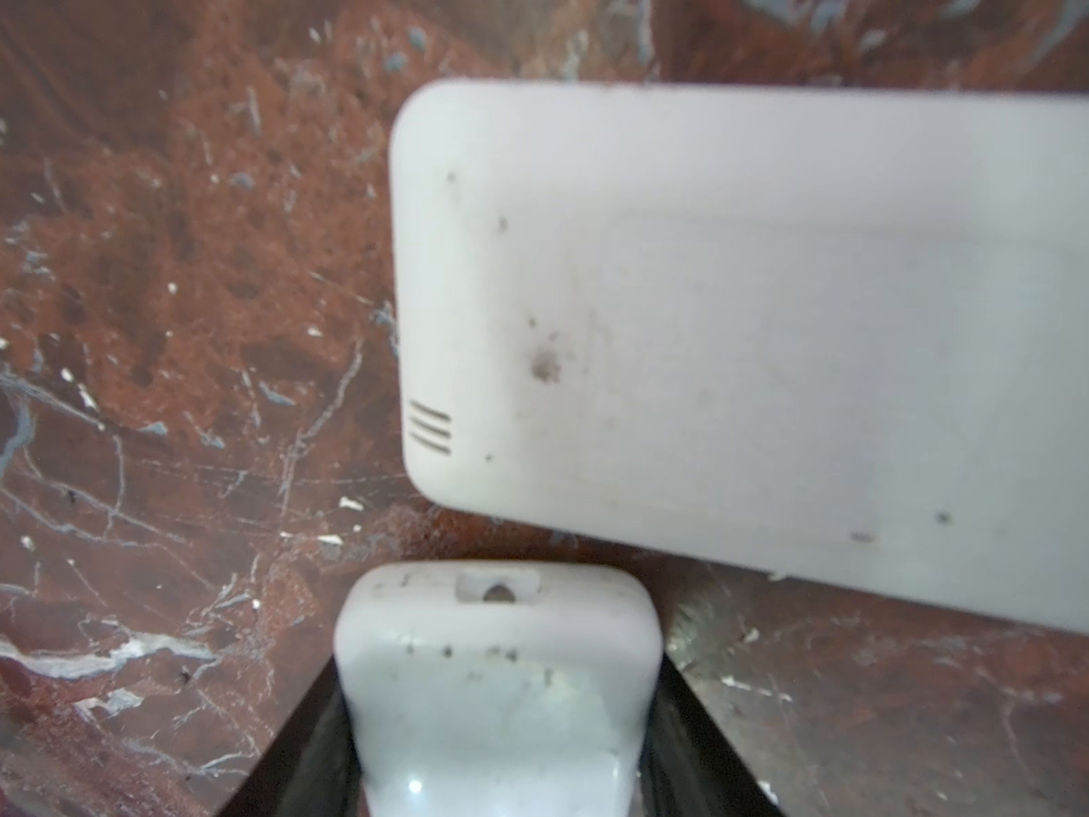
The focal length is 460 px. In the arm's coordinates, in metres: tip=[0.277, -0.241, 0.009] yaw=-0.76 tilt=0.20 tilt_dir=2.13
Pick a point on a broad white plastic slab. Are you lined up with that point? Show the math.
Broad white plastic slab: pixel (498, 697)
Spot straight below the gripper: (504, 679)
Error right in the image ≈ 0.002 m
Error up in the image ≈ 0.015 m (measured in the arm's xy plane; from this camera angle, the point appears below the landing spot)
Image right, in the arm's axes = (cos(yaw), sin(yaw)) = (cos(-0.76), sin(-0.76)) = (0.725, -0.689)
Image up, in the arm's axes = (-sin(yaw), cos(yaw)) = (0.689, 0.725)
Move = error right × image right + error up × image up = 0.002 × (0.725, -0.689) + 0.015 × (0.689, 0.725) = (0.012, 0.009) m
Goal = tip + move = (0.277, -0.241) + (0.012, 0.009) = (0.289, -0.232) m
Length of the move = √(0.012² + 0.009²) = 0.015 m
Lined up (within 0.02 m)? 0.015 < 0.02, so yes
